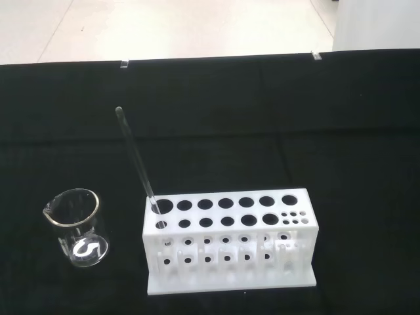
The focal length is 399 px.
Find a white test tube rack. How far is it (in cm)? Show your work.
Pixel: (227, 244)
Edges: (143, 246), (316, 235)
Size in the image = √((316 − 143)² + (246 − 235)²) = 173 px
Physical size ≈ 22.8 cm
Depth = focal length × physical size ÷ size in the image = 399 × 22.8 ÷ 173 = 52.6 cm
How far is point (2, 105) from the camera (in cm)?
89.7
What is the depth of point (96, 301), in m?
0.542
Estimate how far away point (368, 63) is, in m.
1.027
